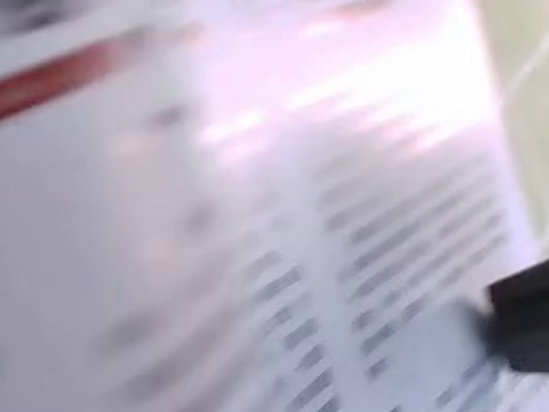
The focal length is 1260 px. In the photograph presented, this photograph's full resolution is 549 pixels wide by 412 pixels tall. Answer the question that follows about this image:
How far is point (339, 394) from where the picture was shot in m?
0.252

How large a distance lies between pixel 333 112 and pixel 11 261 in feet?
0.337

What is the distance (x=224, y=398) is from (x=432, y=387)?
0.075 metres

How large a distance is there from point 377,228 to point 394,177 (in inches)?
0.63

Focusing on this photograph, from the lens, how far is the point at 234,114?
241mm

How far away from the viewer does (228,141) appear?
237 mm

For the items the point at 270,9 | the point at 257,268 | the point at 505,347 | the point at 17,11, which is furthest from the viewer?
the point at 505,347

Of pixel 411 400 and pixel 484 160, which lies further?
pixel 484 160

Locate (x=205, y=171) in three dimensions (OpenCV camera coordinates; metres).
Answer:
(-0.013, -0.006, 0.229)

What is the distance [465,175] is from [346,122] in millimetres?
55

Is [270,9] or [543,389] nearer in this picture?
[270,9]

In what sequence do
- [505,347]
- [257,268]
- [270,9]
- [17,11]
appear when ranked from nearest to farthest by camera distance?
[17,11]
[257,268]
[270,9]
[505,347]

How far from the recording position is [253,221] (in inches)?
9.42

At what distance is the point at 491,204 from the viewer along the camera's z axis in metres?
0.326

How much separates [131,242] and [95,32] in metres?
0.036

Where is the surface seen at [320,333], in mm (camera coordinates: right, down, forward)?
(9, 25, 251)

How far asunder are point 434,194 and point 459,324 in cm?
3.1

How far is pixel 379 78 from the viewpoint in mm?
291

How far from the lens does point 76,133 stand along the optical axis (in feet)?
0.667

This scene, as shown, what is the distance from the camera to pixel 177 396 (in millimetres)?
212

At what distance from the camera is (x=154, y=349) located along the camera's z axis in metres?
0.209

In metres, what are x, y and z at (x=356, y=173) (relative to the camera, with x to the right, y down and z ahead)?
(0.018, -0.007, 0.274)

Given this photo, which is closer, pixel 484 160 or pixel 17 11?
pixel 17 11
